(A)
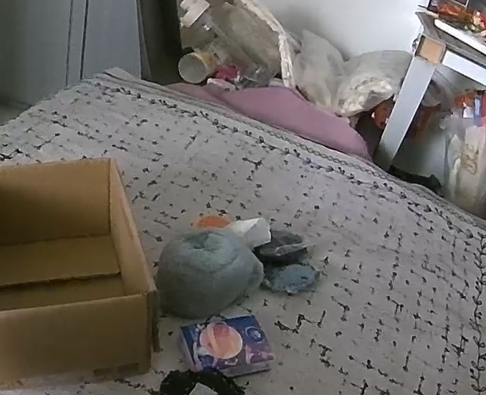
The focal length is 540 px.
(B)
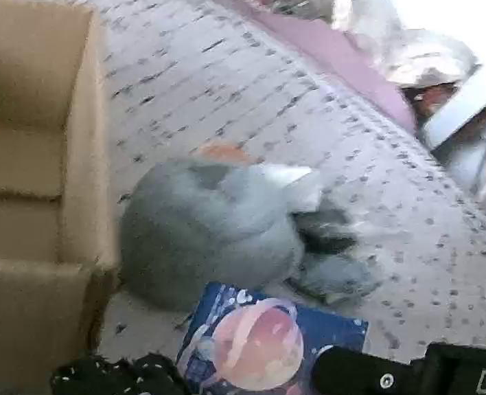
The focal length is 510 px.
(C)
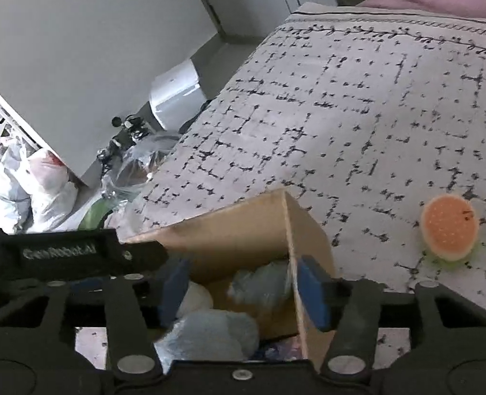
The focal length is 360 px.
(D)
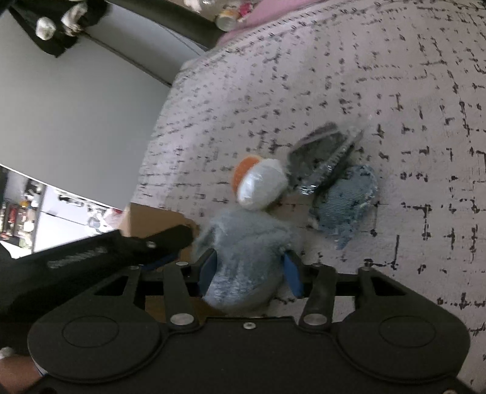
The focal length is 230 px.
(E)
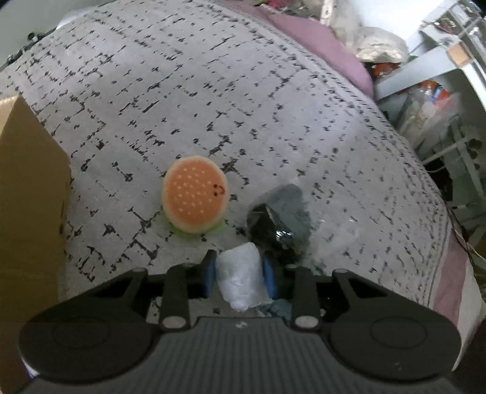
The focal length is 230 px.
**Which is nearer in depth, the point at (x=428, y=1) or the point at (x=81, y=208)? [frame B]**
The point at (x=81, y=208).

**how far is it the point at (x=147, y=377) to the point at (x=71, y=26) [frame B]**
22.2 cm.

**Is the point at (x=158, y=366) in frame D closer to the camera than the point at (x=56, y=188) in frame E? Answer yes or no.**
Yes.

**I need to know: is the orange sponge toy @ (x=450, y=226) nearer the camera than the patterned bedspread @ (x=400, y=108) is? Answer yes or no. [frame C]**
Yes.

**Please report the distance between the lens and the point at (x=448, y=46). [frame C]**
36.8 cm.

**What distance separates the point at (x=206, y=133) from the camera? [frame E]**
20.5 cm.

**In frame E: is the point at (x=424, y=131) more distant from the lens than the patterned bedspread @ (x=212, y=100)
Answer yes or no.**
Yes.

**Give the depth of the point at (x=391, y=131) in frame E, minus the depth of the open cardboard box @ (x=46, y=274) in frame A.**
-19.6 cm.

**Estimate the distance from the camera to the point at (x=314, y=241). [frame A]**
63.9 cm.

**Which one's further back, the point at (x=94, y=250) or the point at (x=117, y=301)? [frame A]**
The point at (x=94, y=250).

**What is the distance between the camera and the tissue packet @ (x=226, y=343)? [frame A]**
44.6 cm.

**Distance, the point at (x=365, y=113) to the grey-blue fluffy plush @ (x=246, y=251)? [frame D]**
16.0 cm.

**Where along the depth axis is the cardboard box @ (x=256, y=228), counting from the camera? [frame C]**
28.0 cm.

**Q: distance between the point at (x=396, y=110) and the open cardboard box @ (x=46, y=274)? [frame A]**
68.2 cm.

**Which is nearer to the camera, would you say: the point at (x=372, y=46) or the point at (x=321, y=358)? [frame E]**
The point at (x=321, y=358).

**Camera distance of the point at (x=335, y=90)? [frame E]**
29.2 cm.

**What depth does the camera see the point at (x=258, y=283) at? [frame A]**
51.5 cm.

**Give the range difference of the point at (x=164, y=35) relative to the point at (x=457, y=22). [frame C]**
100.7 cm.

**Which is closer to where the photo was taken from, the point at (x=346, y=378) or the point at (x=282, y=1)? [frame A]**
The point at (x=346, y=378).

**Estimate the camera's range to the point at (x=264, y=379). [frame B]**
18.9 cm.

